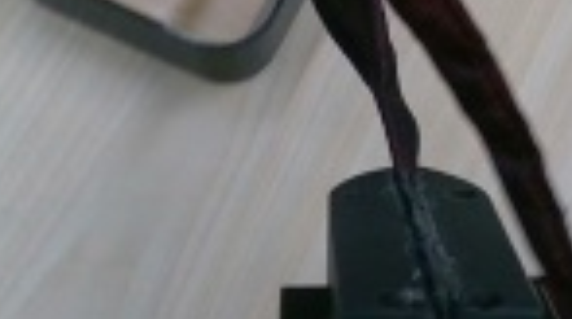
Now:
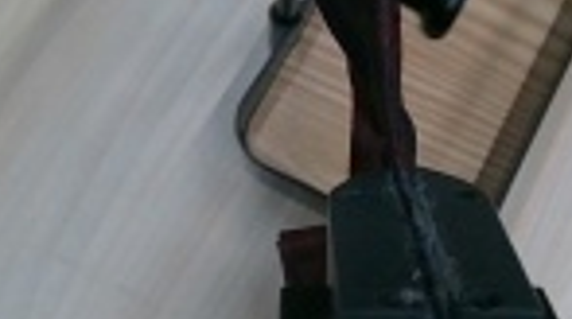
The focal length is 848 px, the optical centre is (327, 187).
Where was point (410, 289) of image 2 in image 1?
on the gripper
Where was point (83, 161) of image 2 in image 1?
out of view
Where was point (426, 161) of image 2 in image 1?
out of view
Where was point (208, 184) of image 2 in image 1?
out of view
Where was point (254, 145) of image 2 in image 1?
out of view
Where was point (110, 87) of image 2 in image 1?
out of view
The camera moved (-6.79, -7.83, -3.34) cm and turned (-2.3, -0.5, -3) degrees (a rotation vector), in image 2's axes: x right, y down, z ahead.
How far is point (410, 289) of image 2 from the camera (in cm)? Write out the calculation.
In image 1: it moves with the camera, so can't triangulate
Depth ≈ 8.5 cm
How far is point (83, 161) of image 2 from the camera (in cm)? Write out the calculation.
In image 1: out of view, so can't triangulate
Depth ≈ 32.4 cm
